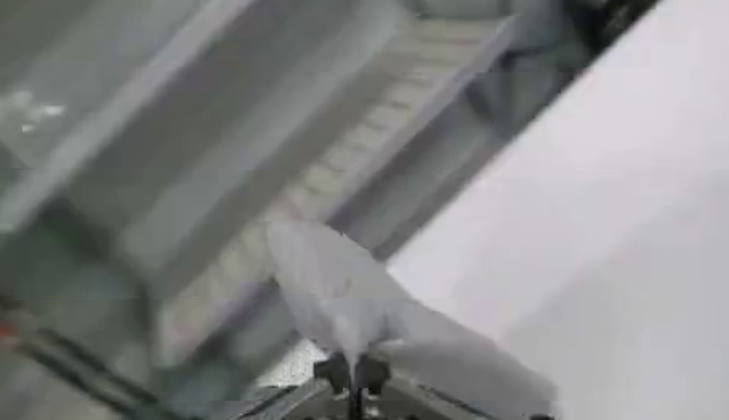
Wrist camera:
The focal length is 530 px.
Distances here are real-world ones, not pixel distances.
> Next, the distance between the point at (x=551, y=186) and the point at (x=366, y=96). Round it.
about 70 centimeters
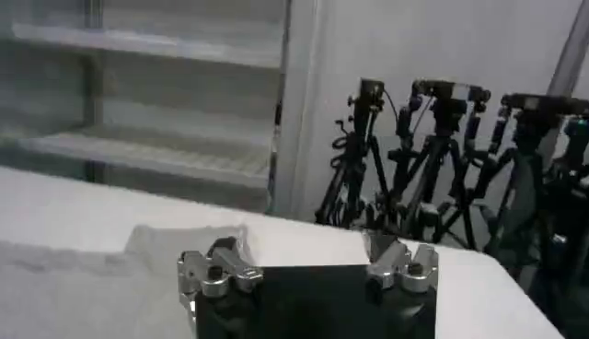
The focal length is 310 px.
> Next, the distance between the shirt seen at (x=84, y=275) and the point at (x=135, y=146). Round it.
about 88 centimeters
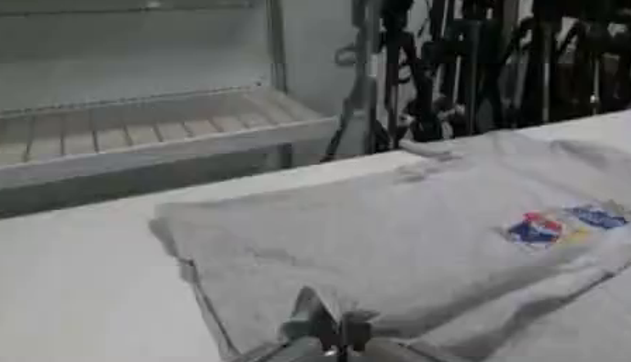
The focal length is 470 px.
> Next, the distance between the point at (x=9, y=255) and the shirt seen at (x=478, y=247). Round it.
about 41 centimeters
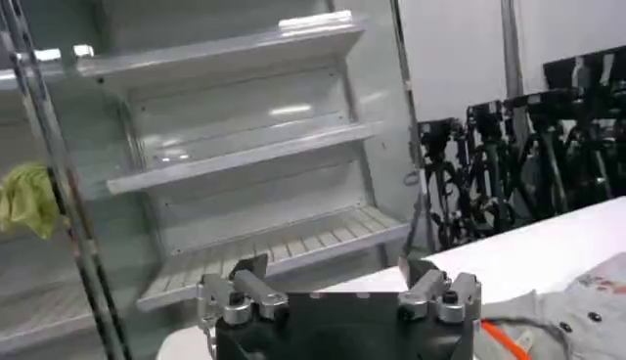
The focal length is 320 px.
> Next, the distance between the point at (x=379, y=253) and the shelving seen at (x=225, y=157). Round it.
about 86 centimeters
